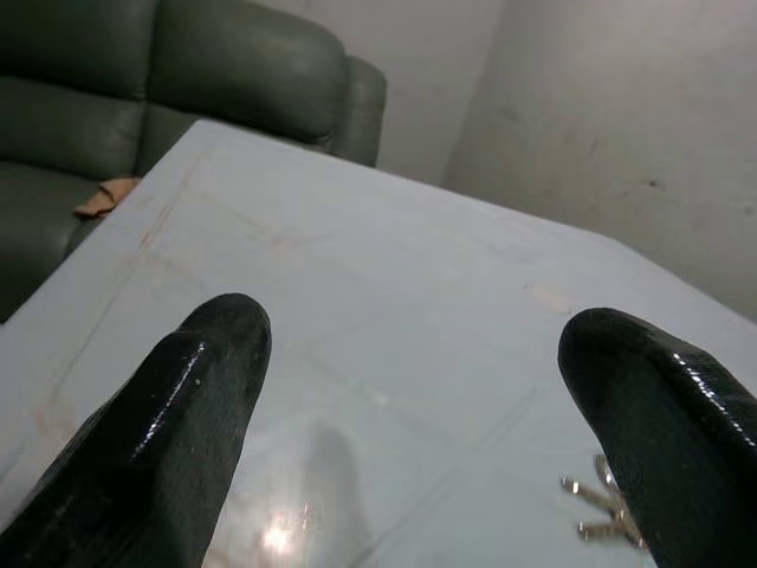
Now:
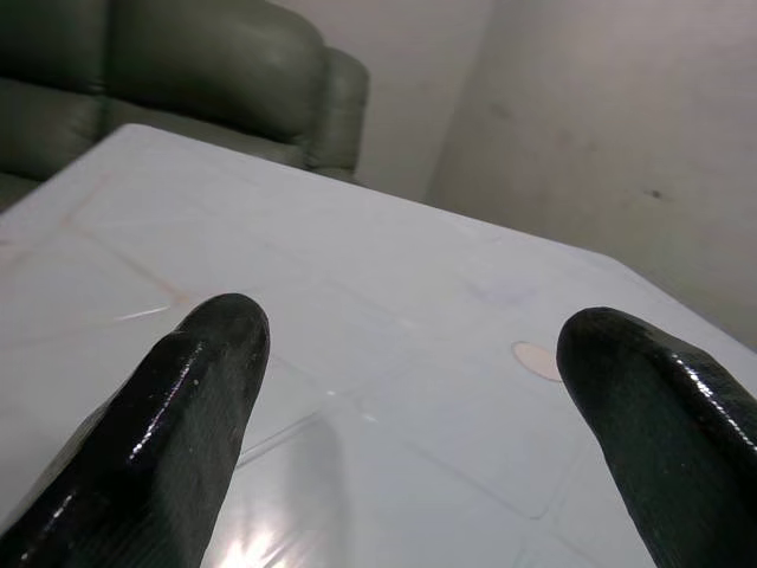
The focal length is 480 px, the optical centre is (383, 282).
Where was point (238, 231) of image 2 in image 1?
[298, 201]
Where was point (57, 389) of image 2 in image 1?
[208, 285]
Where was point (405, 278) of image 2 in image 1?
[434, 242]
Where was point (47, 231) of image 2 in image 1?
[164, 193]
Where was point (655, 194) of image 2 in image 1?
[652, 184]
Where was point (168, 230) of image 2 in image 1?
[247, 197]
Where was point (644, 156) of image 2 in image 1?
[643, 150]
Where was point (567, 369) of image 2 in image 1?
on the gripper
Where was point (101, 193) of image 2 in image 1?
[190, 170]
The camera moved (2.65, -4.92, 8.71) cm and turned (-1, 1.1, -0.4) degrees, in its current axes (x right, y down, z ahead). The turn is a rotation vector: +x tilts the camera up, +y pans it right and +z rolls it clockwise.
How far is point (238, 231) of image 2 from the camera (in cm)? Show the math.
Same point in image 1: (298, 201)
Lens distortion: small
Without the rotation = (298, 201) rotated by (1, -1.1, 0.4) degrees = (289, 191)
Disparity in x = 289 − 238 = 51 px
Pixels from centre = 289 − 383 = -94 px
Depth = (focal length × move right − pixels from centre × move ahead) / disparity = (480 × 2.65 − (-94) × 8.71) / 51 = (1272 − (-818.74)) / 51 = 2090.74 / 51 = 41.0 cm
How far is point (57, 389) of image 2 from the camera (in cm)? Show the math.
Same point in image 1: (208, 285)
Lens distortion: small
Without the rotation = (208, 285) rotated by (1, -1.1, 0.4) degrees = (197, 275)
Disparity in x = 197 − 57 = 140 px
Pixels from centre = 197 − 383 = -186 px
Depth = (focal length × move right − pixels from centre × move ahead) / disparity = (480 × 2.65 − (-186) × 8.71) / 140 = (1272 − (-1620.06)) / 140 = 2892.06 / 140 = 20.7 cm
